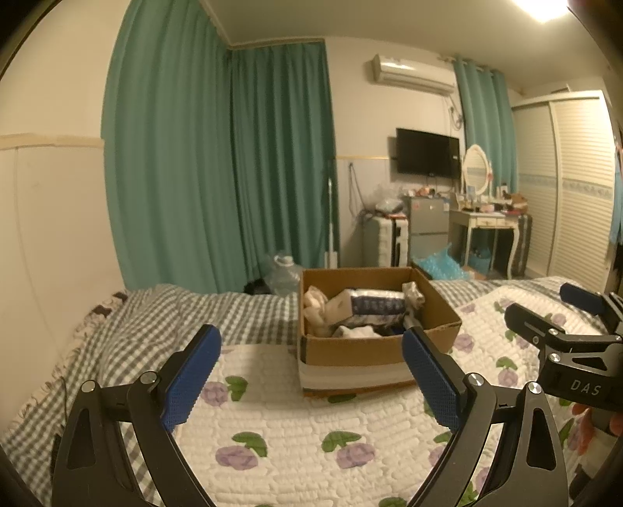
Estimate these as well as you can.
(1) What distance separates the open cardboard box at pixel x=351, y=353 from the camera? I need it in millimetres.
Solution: 255 mm.
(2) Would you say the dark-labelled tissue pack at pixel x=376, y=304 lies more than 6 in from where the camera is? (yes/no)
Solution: Yes.
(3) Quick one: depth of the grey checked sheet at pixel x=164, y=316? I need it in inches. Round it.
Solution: 18 in.
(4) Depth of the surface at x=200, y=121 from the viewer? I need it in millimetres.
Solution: 1208 mm.
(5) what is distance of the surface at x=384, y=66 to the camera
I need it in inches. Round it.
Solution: 61 in.
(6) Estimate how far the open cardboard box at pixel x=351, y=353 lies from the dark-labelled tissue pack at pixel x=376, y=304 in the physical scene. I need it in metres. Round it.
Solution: 0.11 m.
